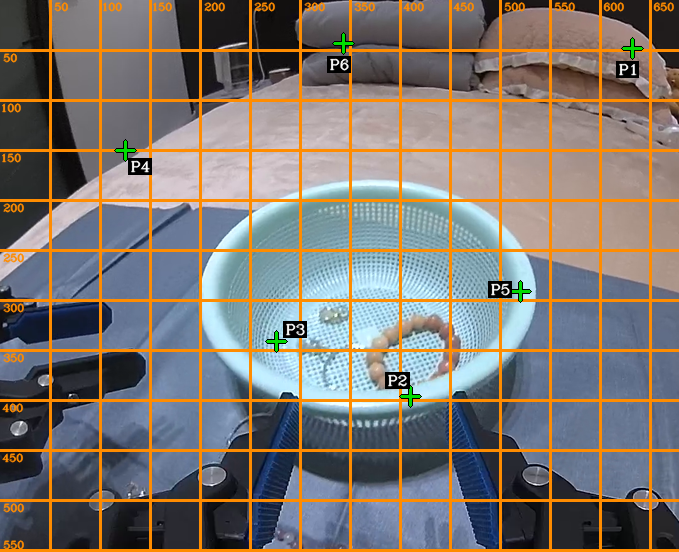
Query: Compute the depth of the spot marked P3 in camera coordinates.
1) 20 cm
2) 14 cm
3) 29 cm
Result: 3)
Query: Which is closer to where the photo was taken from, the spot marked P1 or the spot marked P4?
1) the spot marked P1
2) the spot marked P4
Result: 1)
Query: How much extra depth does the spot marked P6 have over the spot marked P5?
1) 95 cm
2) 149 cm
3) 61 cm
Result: 1)
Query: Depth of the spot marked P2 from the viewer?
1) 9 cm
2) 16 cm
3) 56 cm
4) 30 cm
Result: 2)
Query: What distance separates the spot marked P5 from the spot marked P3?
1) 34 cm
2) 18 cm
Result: 2)
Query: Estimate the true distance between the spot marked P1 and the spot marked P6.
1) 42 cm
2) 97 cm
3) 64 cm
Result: 2)
